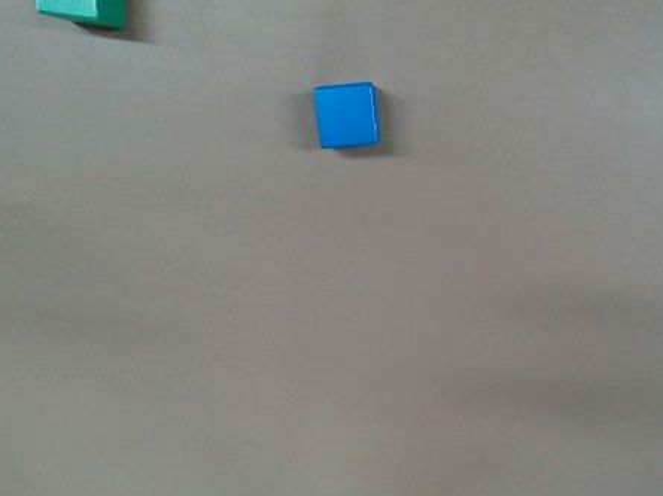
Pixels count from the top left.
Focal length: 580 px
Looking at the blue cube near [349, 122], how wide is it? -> 49 mm
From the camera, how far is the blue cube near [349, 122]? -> 485 mm
